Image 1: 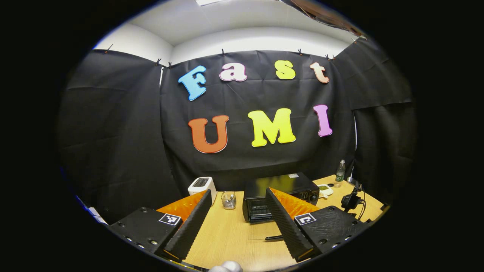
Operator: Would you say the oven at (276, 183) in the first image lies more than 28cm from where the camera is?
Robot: yes
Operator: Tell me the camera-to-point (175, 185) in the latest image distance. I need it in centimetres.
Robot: 77.4cm
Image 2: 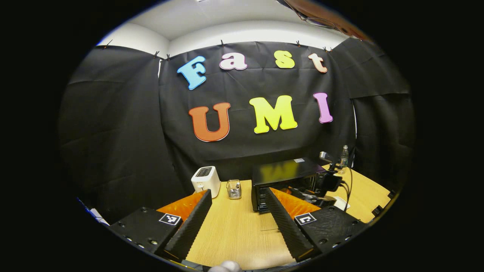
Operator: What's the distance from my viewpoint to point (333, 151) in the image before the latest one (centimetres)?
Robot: 78.6cm
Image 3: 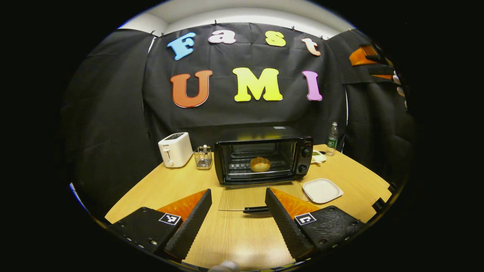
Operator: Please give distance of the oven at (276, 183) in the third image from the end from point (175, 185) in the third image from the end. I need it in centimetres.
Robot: 75.1cm
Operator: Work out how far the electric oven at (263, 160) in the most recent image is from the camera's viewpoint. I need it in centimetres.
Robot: 39.4cm
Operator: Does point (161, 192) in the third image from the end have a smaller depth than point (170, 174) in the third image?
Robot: no
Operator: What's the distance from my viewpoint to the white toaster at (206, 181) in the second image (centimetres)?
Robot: 54.7cm
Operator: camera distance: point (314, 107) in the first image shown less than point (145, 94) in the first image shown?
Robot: no
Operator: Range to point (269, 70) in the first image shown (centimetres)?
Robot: 81.0cm
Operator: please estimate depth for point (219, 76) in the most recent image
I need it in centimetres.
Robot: 67.9cm
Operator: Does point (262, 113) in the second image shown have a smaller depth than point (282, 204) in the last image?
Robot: no
